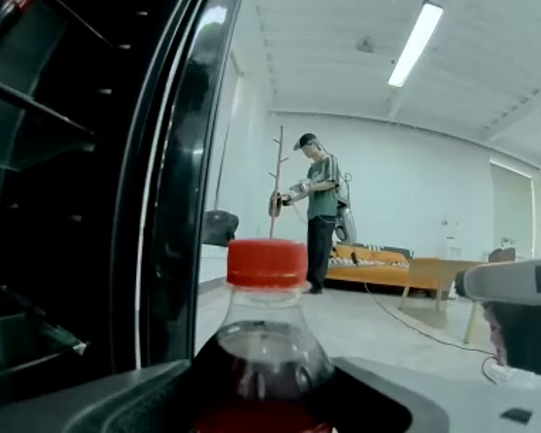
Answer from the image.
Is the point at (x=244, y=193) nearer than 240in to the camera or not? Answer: Yep
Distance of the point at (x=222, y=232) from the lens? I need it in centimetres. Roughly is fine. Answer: 178cm
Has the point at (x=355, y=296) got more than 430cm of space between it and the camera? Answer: Nope
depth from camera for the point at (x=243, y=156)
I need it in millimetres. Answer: 2375mm
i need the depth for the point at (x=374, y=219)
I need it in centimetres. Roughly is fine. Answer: 308cm
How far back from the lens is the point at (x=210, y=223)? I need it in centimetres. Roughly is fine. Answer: 177cm
